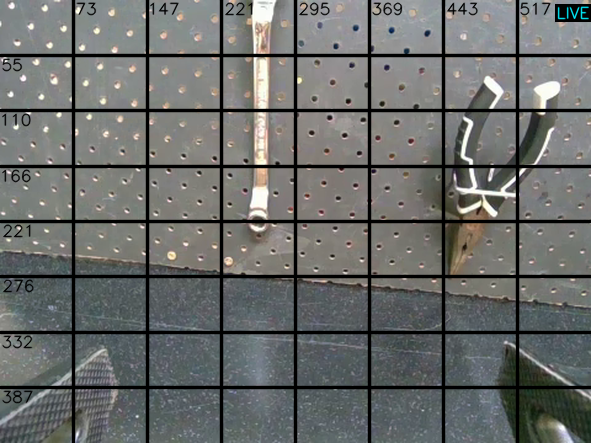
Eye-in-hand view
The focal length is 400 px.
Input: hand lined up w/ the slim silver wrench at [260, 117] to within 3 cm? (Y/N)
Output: N
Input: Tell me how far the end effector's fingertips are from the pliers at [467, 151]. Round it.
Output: Close to 23 cm.
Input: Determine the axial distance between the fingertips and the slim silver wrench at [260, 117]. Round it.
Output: The slim silver wrench at [260, 117]: 24 cm.
